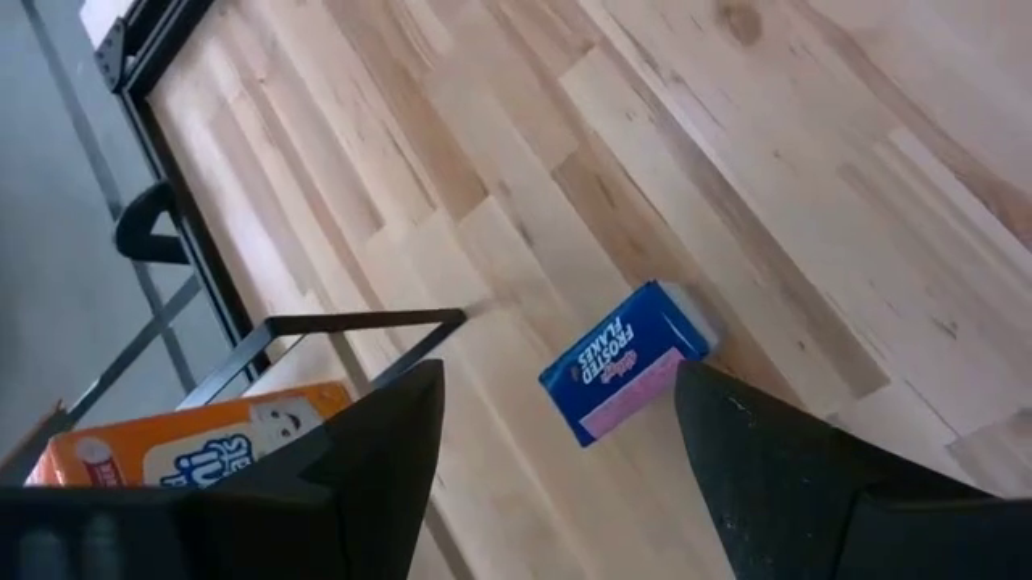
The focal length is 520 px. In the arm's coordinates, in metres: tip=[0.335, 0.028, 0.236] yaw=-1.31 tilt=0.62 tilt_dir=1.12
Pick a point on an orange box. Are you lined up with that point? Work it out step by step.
Orange box: at (178, 450)
Where the gripper would land if lowered vertically: (724, 339)
Error right in the image ≈ -0.150 m
Error up in the image ≈ -0.032 m
Image right, in the arm's axes = (cos(yaw), sin(yaw)) = (cos(-1.31), sin(-1.31)) = (0.258, -0.966)
Image up, in the arm's axes = (-sin(yaw), cos(yaw)) = (0.966, 0.258)
Move = error right × image right + error up × image up = -0.150 × (0.258, -0.966) + (-0.032) × (0.966, 0.258) = (-0.070, 0.137) m
New position = tip + move = (0.335, 0.028) + (-0.070, 0.137) = (0.265, 0.165) m
Length of the move = √((-0.070)² + 0.137²) = 0.154 m
Lined up (within 0.02 m)? 0.154 ≥ 0.02, so no
